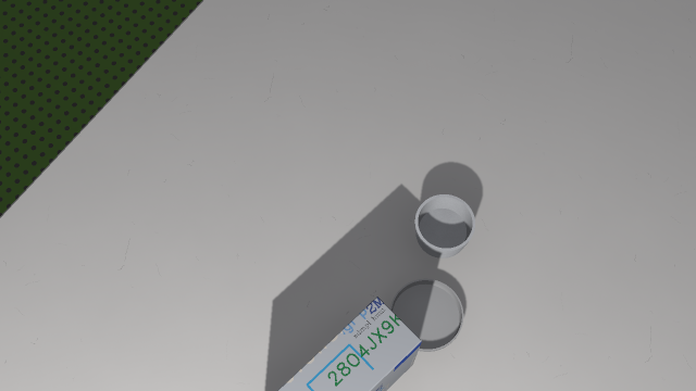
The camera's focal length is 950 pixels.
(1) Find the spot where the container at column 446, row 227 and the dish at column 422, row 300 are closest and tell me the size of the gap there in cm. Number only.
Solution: 1.9
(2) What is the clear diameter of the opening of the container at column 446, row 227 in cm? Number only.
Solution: 4.0
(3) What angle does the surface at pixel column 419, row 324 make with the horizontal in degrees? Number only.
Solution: 0
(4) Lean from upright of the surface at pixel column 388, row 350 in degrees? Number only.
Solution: 90
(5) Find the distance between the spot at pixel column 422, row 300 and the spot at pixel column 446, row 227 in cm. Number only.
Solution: 5.8
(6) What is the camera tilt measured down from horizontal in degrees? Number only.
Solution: 69
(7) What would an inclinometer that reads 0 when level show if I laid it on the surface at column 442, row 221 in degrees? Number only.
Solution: 0
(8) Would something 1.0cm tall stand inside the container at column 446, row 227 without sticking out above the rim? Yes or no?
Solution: Yes
